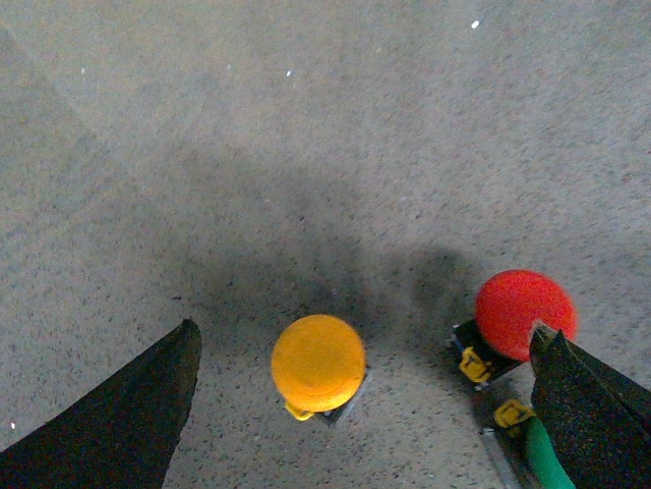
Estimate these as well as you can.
At what distance from the camera does the yellow button at <317, 363> appear? Tell me briefly. Somewhere near 6.0in.
How far into the scene is the point at <481, 198>, counting from the camera? Tell me briefly. Somewhere near 10.8in.
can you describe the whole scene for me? a grey speckled surface is seen from above, with an orange, a red and a green rounded piece near the bottom, each with some black and yellow parts. two dark gripper fingers reach in from the lower corners, and the one on the right covers part of the green piece. the upper part of the surface is mostly empty.
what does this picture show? it shows a gripper's view of a few brightly coloured, button-like things on a grey speckled surface.
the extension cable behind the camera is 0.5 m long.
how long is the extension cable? the extension cable is 0.5 m long.
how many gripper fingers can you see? there are two gripper fingers in view.
how far away is the red button at <524, 315> from the camera in this shot
Answer in a sentence. The camera is 6.5in from the red button at <524, 315>.
